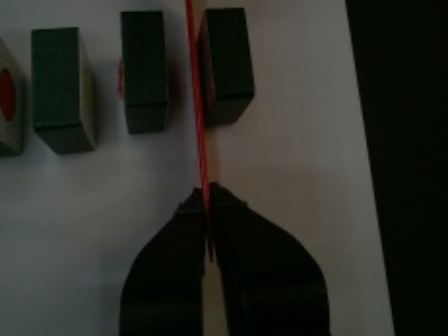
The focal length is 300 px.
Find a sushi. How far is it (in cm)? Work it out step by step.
Pixel: (144, 72)
Opposite edges: (123, 73), (168, 71)
Size in pixels = √((168 − 123)² + (73 − 71)²) = 45 px
Real size ≈ 1.9 cm
Depth = focal length × real size ÷ size in pixels = 300 × 1.9 ÷ 45 = 12.7 cm
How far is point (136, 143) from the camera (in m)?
0.159
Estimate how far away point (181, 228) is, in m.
0.101
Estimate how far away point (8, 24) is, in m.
0.160
